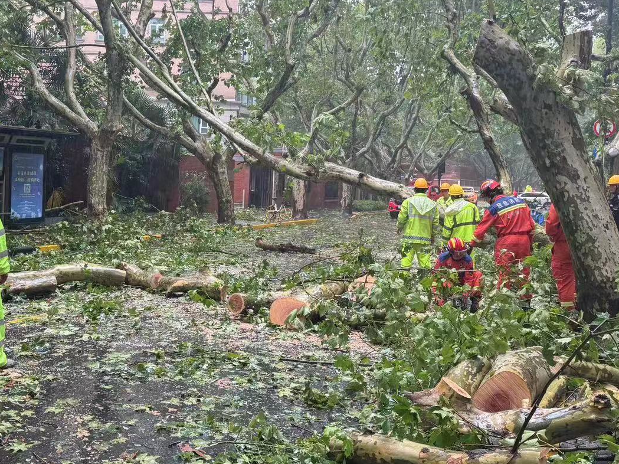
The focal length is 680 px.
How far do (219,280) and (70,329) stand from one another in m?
2.30

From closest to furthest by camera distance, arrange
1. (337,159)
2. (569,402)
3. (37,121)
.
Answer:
(569,402) → (37,121) → (337,159)

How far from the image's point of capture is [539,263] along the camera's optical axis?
21.8ft

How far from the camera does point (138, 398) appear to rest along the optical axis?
17.3 feet

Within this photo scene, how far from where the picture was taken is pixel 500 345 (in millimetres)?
4977

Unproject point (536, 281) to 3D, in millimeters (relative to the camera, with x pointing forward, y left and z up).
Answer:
(8103, -2589, -550)

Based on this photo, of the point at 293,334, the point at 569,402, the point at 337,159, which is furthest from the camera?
the point at 337,159

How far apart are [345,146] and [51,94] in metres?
13.8

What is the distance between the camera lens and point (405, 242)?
896cm

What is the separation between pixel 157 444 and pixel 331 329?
90.4 inches

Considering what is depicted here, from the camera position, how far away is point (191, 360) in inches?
244

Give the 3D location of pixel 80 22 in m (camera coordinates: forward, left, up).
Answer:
(16.74, 5.92, 5.41)

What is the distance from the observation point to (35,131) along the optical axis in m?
14.7

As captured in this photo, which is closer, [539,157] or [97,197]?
[539,157]

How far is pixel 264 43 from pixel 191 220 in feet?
29.7

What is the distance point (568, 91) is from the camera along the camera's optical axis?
20.0 ft

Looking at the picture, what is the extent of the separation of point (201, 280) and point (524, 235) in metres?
4.10

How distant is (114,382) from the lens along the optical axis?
18.5ft

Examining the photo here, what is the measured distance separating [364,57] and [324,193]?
45.4ft

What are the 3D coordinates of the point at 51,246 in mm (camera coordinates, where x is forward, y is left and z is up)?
(12528, 4921, -280)

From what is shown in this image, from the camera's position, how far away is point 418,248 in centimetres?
766

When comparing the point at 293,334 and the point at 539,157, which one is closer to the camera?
the point at 539,157

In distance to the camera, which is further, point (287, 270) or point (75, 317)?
point (287, 270)
